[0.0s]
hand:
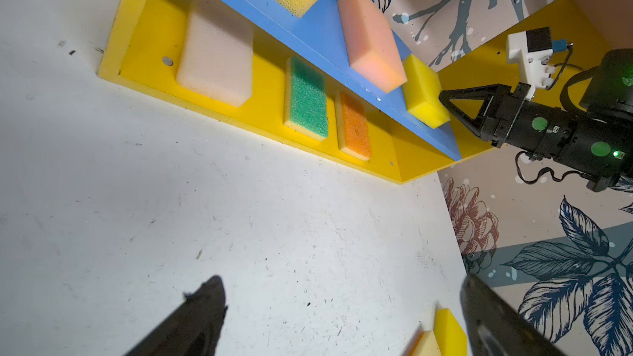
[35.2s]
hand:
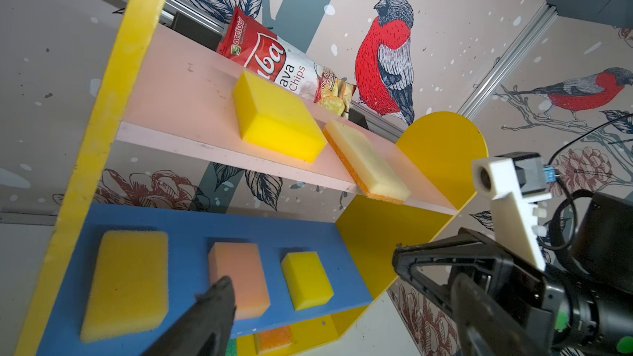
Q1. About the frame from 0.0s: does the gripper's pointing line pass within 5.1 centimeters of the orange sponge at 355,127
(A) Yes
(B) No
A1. (B)

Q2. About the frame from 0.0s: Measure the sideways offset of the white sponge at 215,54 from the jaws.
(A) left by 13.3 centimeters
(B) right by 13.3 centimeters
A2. (A)

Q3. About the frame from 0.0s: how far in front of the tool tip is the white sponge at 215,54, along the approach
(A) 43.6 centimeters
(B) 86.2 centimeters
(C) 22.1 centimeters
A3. (C)

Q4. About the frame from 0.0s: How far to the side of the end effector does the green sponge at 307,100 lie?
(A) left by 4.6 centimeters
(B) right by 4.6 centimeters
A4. (A)

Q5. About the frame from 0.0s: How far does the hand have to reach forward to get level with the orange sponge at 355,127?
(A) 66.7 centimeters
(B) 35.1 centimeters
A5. (B)

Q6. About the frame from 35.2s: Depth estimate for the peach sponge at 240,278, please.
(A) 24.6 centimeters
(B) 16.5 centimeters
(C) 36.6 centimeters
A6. (C)

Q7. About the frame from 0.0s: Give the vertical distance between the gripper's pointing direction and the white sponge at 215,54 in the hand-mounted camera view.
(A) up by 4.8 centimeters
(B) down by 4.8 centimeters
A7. (A)

